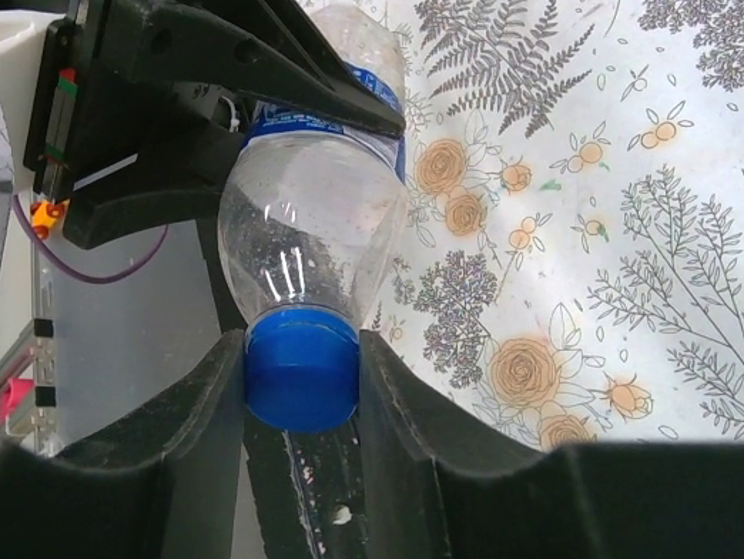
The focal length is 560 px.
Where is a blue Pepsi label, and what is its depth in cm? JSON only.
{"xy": [275, 120], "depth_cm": 20.4}
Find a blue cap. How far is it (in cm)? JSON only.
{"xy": [301, 350], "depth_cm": 13.5}
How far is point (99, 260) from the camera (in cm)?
75.5
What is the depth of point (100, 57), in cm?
15.5
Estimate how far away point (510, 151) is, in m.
0.344
